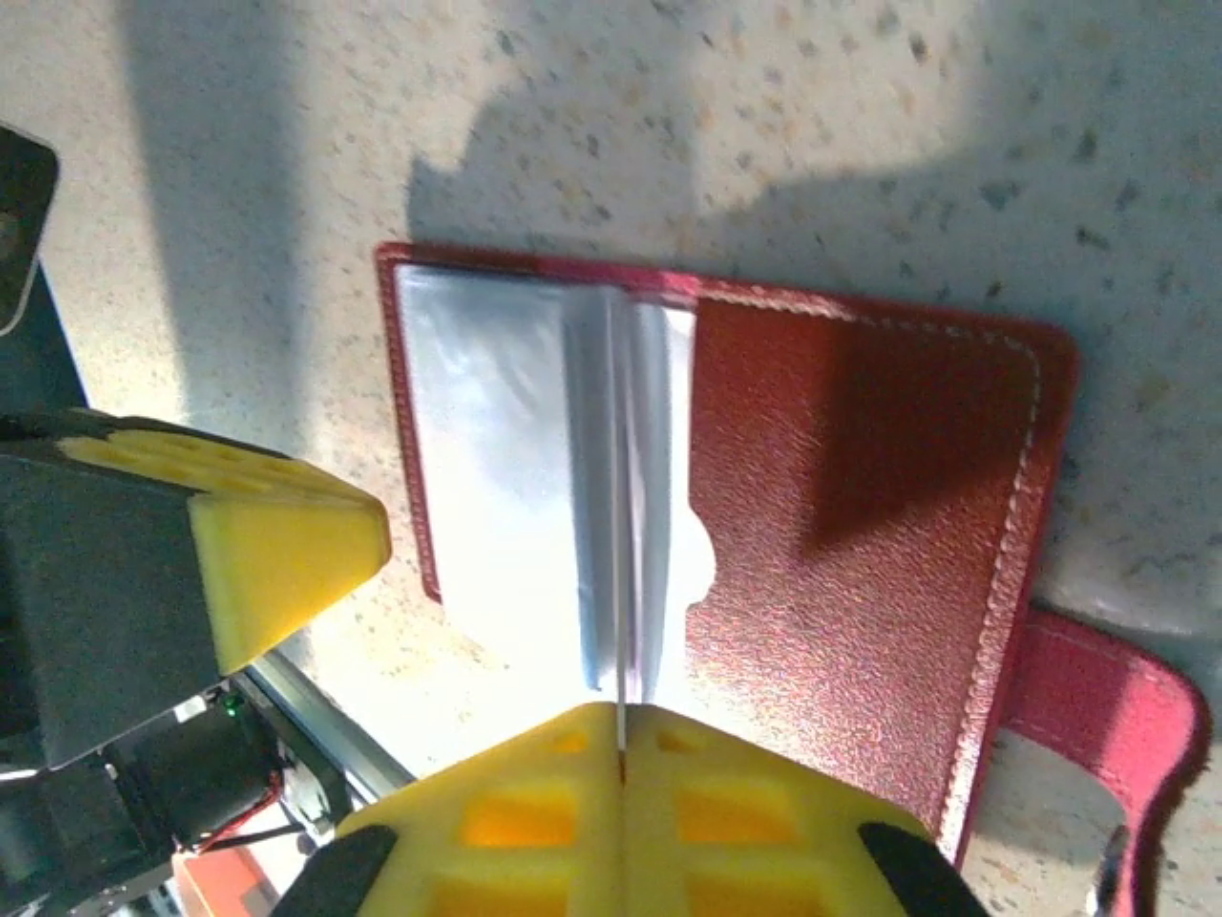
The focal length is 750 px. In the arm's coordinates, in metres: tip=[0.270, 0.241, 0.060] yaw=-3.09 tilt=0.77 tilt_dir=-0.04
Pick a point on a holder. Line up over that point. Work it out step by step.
Holder: at (860, 497)
Going straight down, the gripper lands at: (818, 595)
Error right in the picture: about 0.006 m
Error up in the picture: about 0.019 m
Picture right, in the arm's axes = (cos(yaw), sin(yaw)) = (cos(-3.09), sin(-3.09)) = (-0.999, -0.052)
Picture up, in the arm's axes = (-sin(yaw), cos(yaw)) = (0.052, -0.999)
Move = error right * picture right + error up * picture up = 0.006 * (-0.999, -0.052) + 0.019 * (0.052, -0.999) = (-0.005, -0.019) m
Target = tip + move = (0.270, 0.241) + (-0.005, -0.019) = (0.265, 0.222) m
Length of the move = sqrt((-0.005)^2 + (-0.019)^2) = 0.01965 m
Already lined up (within 0.02 m)? 0.01965 < 0.02, so yes
